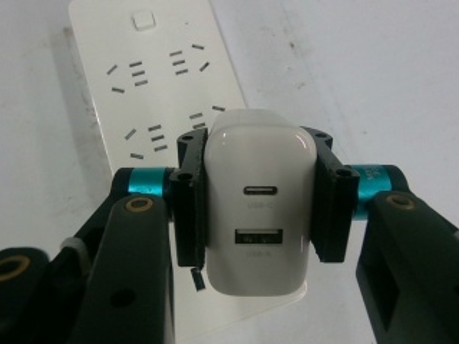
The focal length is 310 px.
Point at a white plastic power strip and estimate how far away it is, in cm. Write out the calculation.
Location: (159, 75)
Edges: (91, 92), (227, 55)
Apparent size = √((227 - 91)² + (92 - 55)²) = 141 px
Actual size ≈ 8.4 cm
Distance = focal length × actual size / apparent size = 310 × 8.4 / 141 = 18.5 cm
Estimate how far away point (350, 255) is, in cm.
20.6
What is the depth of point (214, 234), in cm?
9.8
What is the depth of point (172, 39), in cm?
19.2
